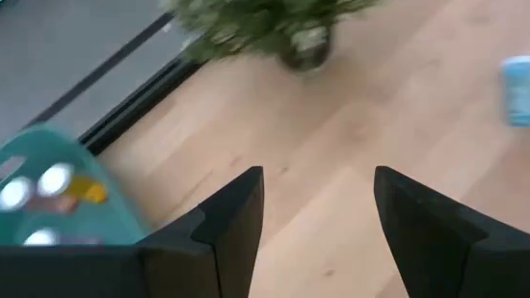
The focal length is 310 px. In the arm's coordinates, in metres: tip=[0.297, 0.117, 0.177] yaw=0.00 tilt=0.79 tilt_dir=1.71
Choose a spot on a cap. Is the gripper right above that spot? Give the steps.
Cap: at (16, 192)
Spot straight below the gripper: (332, 236)
Gap right in the image ≈ -0.274 m
Gap up in the image ≈ 0.033 m
Image right, in the arm's axes = (cos(yaw), sin(yaw)) = (cos(0.00), sin(0.00)) = (1.000, 0.000)
Image up, in the arm's axes = (-sin(yaw), cos(yaw)) = (0.000, 1.000)
Move = gap right × image right + gap up × image up = -0.274 × (1.000, 0.000) + 0.033 × (0.000, 1.000) = (-0.274, 0.033) m
Target = tip + move = (0.297, 0.117) + (-0.274, 0.033) = (0.023, 0.150) m
Length of the move = √((-0.274)² + 0.033²) = 0.276 m
Lined up (within 0.02 m)? 0.276 ≥ 0.02, so no
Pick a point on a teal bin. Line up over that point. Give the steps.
Teal bin: at (109, 221)
Spot straight below the gripper: (332, 236)
Gap right in the image ≈ -0.226 m
Gap up in the image ≈ 0.017 m
Image right, in the arm's axes = (cos(yaw), sin(yaw)) = (cos(0.00), sin(0.00)) = (1.000, 0.000)
Image up, in the arm's axes = (-sin(yaw), cos(yaw)) = (0.000, 1.000)
Move = gap right × image right + gap up × image up = -0.226 × (1.000, 0.000) + 0.017 × (0.000, 1.000) = (-0.226, 0.017) m
Target = tip + move = (0.297, 0.117) + (-0.226, 0.017) = (0.071, 0.134) m
Length of the move = √((-0.226)² + 0.017²) = 0.227 m
Already lined up (within 0.02 m)? 0.227 ≥ 0.02, so no
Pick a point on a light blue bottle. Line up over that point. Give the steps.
Light blue bottle: at (519, 67)
Spot straight below the gripper: (332, 236)
Gap right in the image ≈ 0.181 m
Gap up in the image ≈ 0.143 m
Image right, in the arm's axes = (cos(yaw), sin(yaw)) = (cos(0.00), sin(0.00)) = (1.000, 0.000)
Image up, in the arm's axes = (-sin(yaw), cos(yaw)) = (0.000, 1.000)
Move = gap right × image right + gap up × image up = 0.181 × (1.000, 0.000) + 0.143 × (0.000, 1.000) = (0.181, 0.143) m
Target = tip + move = (0.297, 0.117) + (0.181, 0.143) = (0.478, 0.260) m
Length of the move = √(0.181² + 0.143²) = 0.231 m
Already lined up (within 0.02 m)? 0.231 ≥ 0.02, so no
